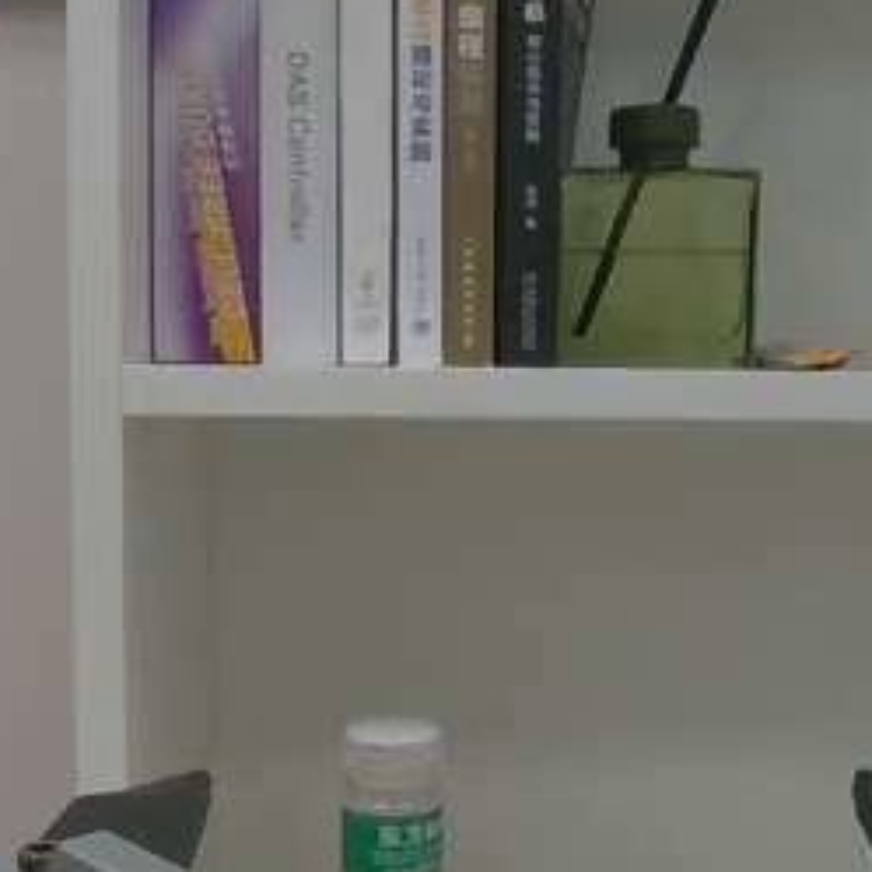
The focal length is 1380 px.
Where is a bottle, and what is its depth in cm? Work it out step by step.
Position in the image: (393, 758)
Edges: (342, 814), (443, 822)
Apparent span = sqrt((443 - 342)^2 + (822 - 814)^2) = 101 px
Actual span: about 4.0 cm
Depth = focal length * actual span / apparent span = 1380 * 4.0 / 101 = 54.7 cm
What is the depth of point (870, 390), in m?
0.50
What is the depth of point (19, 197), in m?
0.72
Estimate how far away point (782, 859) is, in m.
0.76
